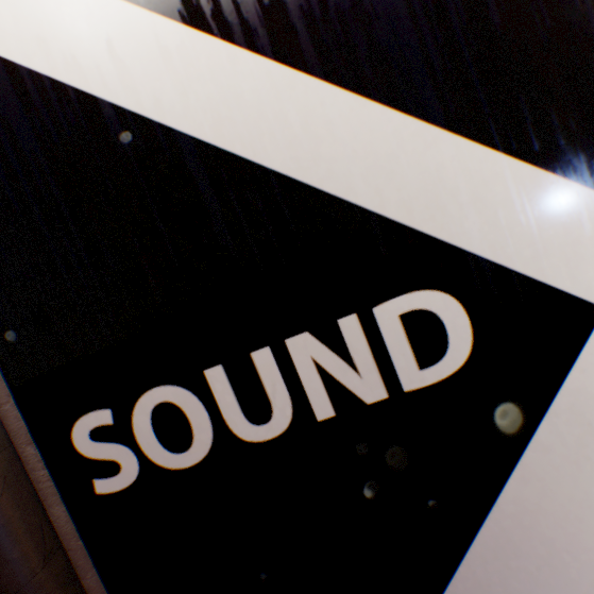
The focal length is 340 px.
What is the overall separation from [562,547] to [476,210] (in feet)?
3.22

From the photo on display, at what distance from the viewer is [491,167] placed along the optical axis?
0.87 m

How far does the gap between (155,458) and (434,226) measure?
1.06 meters

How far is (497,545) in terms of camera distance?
0.97 metres

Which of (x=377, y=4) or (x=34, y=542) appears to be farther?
(x=34, y=542)

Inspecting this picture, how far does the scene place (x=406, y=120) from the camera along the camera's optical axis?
876 millimetres

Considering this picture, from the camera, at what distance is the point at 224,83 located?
35.9 inches

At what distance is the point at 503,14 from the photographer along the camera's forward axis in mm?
829

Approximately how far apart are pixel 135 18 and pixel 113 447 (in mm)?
1229

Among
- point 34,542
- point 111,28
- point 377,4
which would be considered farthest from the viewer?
point 34,542

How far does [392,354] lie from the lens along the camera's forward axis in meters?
0.94

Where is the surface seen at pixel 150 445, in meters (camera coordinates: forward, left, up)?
(1.05, 0.45, -0.46)

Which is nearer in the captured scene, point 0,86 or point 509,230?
point 509,230

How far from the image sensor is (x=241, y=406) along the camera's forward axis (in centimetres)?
100

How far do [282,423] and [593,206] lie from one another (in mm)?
1002

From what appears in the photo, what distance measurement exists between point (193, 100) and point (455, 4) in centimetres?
70

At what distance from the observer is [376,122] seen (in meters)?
0.88

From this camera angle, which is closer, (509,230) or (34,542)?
(509,230)

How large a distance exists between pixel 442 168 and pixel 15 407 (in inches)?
66.5

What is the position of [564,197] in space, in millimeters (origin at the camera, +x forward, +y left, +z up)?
(857, -678, 251)

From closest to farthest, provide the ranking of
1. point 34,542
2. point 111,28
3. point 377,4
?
point 377,4 < point 111,28 < point 34,542

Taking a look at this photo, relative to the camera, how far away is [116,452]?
1061 mm

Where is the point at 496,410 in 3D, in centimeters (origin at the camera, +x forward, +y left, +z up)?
(93, -55, -32)
